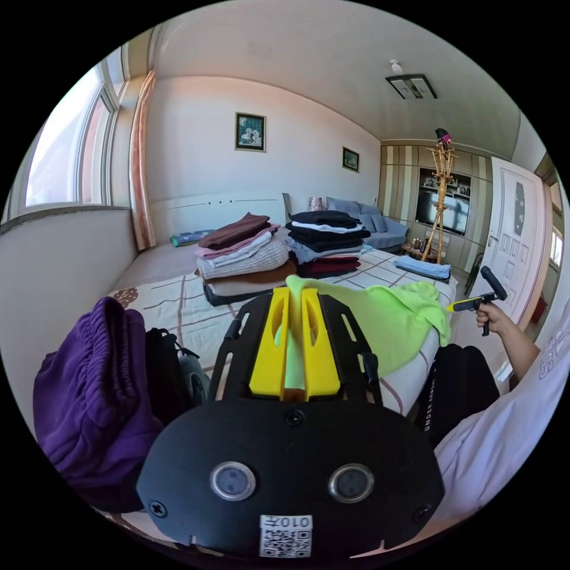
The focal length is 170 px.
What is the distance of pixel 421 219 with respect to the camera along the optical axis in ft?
11.571

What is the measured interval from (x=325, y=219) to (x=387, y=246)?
3.315 metres

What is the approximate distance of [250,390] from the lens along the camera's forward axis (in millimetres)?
62

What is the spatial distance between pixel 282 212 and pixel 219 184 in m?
1.215

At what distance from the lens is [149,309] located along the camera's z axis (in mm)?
634

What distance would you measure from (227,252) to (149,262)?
50.81 inches

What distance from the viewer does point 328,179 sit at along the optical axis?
3117mm

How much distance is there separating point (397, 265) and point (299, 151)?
2.890 metres

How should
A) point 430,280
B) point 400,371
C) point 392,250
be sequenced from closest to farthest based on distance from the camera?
point 400,371 < point 430,280 < point 392,250

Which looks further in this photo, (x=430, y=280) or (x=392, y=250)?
(x=392, y=250)

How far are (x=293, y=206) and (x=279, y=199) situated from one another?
0.341 metres

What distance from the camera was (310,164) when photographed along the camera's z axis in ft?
9.092

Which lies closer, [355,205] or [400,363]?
[400,363]

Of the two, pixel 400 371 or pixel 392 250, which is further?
pixel 392 250

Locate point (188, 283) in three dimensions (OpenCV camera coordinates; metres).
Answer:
(-0.569, -0.041, 0.873)

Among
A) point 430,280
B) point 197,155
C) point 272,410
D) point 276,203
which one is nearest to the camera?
point 272,410

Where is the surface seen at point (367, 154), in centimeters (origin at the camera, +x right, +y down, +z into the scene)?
(228.0, -379.8, 335.8)

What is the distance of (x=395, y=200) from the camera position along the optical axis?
395.3 cm

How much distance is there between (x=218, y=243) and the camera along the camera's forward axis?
0.584m

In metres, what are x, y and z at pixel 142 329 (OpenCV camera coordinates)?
(-0.259, 0.070, 0.227)

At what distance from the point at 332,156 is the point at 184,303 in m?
4.050

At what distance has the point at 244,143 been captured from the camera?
204.3cm

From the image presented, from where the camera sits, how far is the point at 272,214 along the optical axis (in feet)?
9.008
